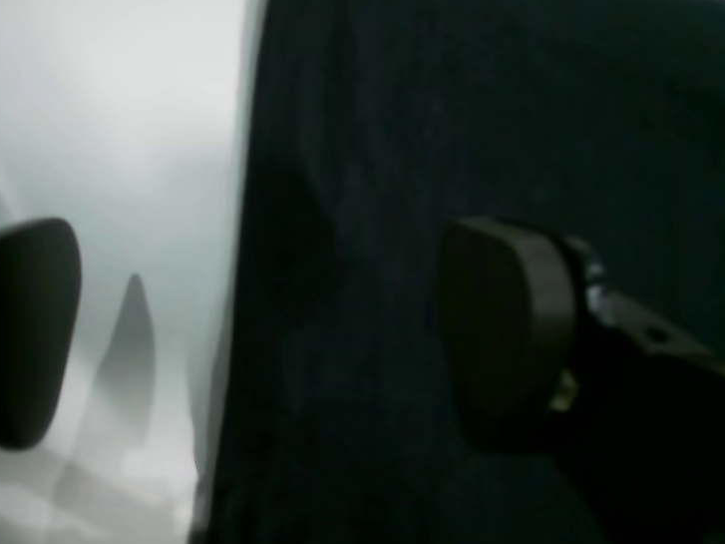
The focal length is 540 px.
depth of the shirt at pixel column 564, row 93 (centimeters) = 17.7
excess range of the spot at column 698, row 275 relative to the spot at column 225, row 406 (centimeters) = 2.3
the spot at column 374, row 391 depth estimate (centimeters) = 16.1
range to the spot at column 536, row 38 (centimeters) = 17.6
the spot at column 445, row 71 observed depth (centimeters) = 17.0
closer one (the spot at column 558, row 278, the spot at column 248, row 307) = spot at column 558, row 278
